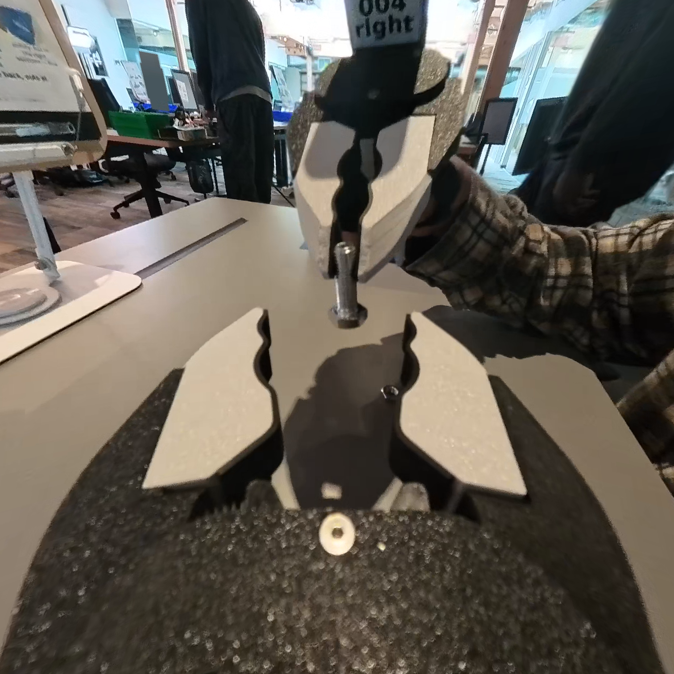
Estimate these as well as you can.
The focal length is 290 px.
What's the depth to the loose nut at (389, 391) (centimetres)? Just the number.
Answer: 27.7
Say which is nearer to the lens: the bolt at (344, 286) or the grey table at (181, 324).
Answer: bolt
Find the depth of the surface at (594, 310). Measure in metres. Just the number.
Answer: 0.314
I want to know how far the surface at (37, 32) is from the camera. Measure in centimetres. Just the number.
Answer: 28.8
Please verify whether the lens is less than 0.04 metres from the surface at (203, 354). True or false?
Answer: False.
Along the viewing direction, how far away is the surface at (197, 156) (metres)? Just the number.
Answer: 2.097
